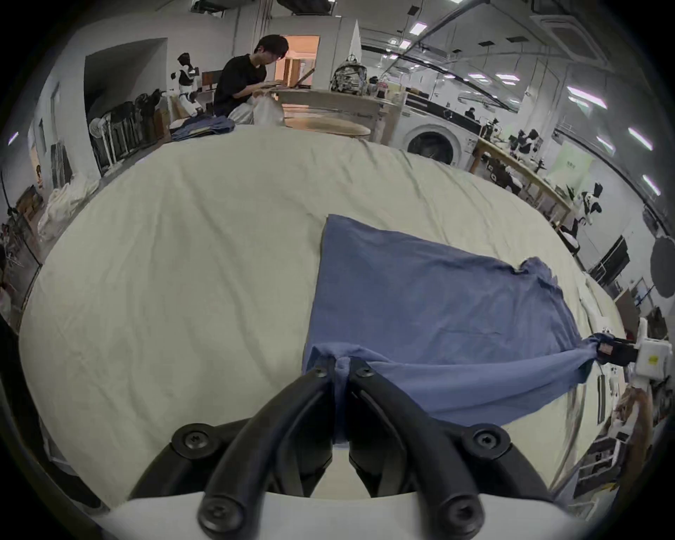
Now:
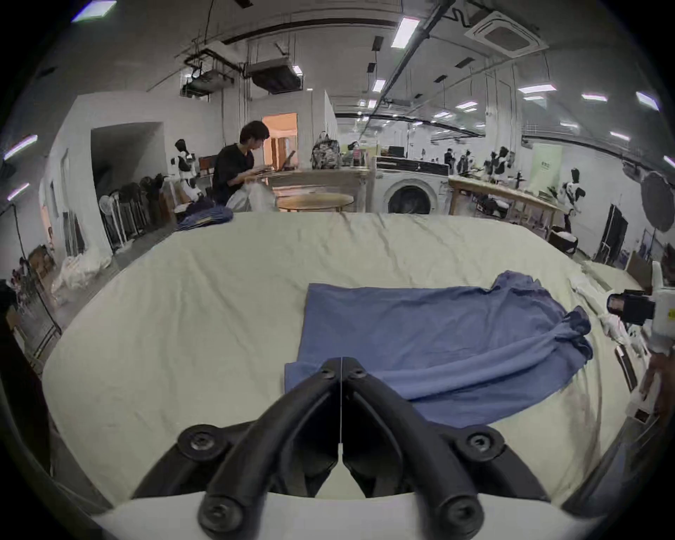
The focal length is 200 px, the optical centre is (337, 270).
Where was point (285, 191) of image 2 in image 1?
[295, 110]
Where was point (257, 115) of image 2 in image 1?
[275, 32]
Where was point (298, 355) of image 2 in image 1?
[312, 314]
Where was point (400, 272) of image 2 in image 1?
[433, 222]
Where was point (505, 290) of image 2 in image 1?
[532, 277]
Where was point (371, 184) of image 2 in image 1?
[394, 120]
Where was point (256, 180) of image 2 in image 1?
[265, 94]
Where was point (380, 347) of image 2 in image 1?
[414, 315]
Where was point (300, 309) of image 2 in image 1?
[315, 247]
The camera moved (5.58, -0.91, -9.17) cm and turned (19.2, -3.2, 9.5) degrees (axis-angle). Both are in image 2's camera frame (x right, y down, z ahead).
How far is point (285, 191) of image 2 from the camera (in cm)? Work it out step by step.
Match in image 1: (295, 110)
Lens distortion: too large to triangulate
Estimated depth ~ 162.1 cm
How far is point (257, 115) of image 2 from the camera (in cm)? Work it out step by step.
Match in image 1: (275, 32)
Lens distortion: too large to triangulate
Estimated depth ~ 471.6 cm
